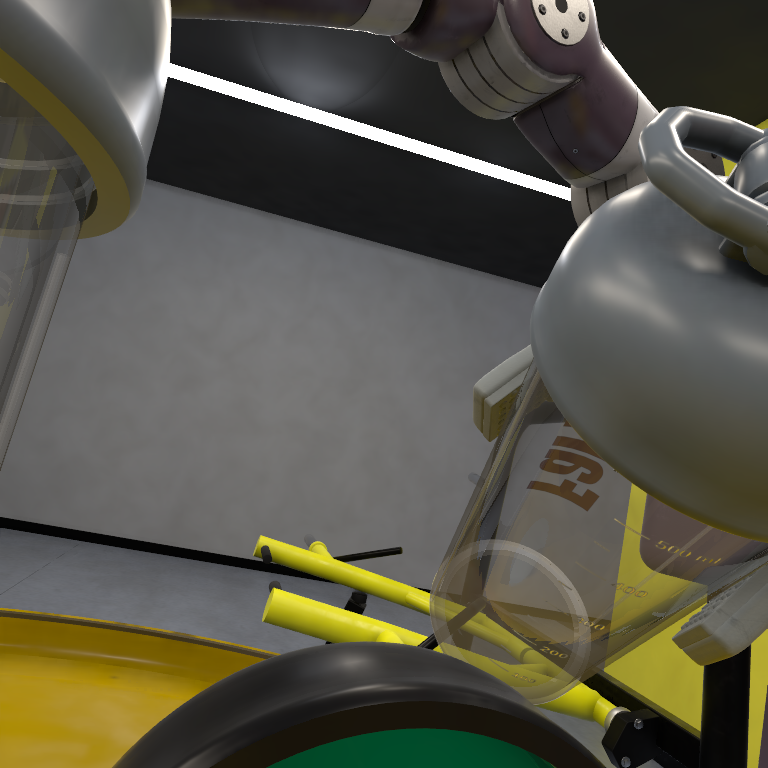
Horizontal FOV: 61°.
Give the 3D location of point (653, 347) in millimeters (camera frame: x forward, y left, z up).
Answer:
(120, -50, 7)

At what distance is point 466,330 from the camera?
19.593 ft

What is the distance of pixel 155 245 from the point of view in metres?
5.426

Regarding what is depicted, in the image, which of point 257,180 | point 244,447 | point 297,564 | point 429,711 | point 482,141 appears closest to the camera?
point 429,711

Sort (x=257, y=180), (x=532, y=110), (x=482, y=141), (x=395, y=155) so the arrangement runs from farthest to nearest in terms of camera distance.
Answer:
(x=257, y=180) → (x=395, y=155) → (x=482, y=141) → (x=532, y=110)

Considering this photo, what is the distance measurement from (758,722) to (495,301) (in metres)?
4.196

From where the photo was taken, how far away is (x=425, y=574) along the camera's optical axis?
568.7 centimetres

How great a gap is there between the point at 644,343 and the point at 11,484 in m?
5.775

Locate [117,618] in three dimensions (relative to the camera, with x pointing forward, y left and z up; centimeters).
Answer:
(332.0, 136.4, -120.0)

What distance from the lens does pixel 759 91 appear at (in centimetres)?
292.3

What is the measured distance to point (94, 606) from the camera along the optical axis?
11.304ft

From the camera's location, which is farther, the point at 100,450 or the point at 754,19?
the point at 100,450

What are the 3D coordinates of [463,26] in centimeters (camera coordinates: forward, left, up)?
(40.6, -5.0, 22.4)

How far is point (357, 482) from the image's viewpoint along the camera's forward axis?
562.6cm

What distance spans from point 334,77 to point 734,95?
6.452 feet

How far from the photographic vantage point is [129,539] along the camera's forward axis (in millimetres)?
5171

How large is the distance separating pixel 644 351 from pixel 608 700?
1.958 m

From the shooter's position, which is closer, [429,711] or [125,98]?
[125,98]

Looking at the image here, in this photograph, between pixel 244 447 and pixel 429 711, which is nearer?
pixel 429 711

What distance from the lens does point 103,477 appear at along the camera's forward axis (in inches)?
203.95

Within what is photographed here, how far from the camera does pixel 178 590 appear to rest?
4.160m

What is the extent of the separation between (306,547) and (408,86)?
3684 millimetres

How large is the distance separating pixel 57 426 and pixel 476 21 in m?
5.451
